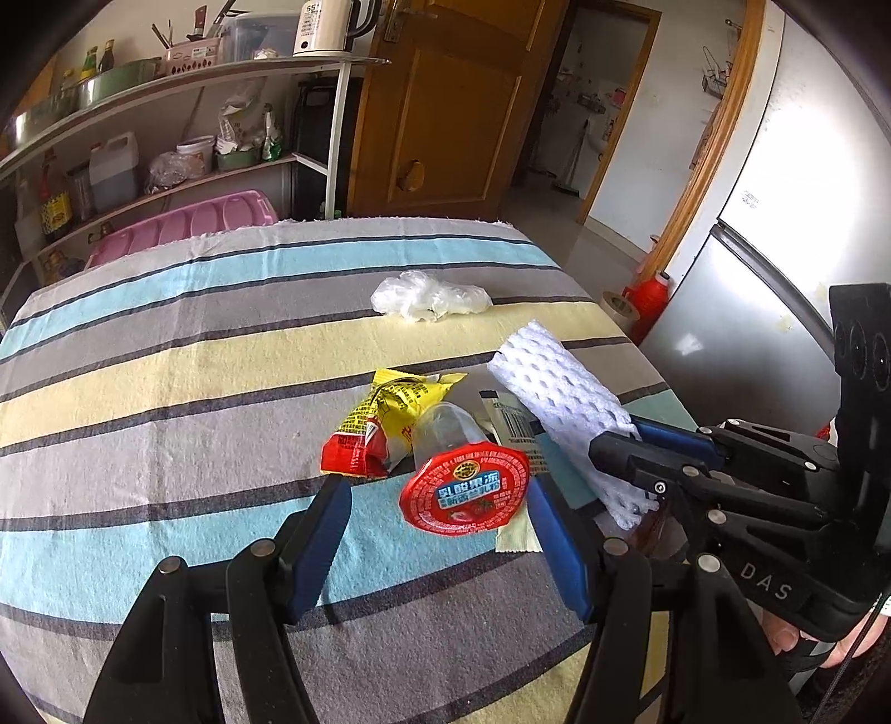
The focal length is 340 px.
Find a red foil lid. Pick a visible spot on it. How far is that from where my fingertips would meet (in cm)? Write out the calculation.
Where the fingertips would meet: at (441, 479), depth ≈ 13.1 cm
Red foil lid: at (471, 488), depth ≈ 11.1 cm
Forward = object depth - fingertip depth = 11.1 - 13.1 = -2.0 cm
Right of the fingertips ≈ 1.0 cm
Down from the fingertips ≈ -0.2 cm
Distance = sqrt(forward^2 + right^2 + down^2) = sqrt((-2.0)^2 + 1.0^2 + (-0.2)^2) = 2.2 cm
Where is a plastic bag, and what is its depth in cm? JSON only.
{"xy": [416, 295], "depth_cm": 19.1}
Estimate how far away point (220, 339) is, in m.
0.166
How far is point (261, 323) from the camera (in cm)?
18.1
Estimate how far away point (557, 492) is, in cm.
9.9
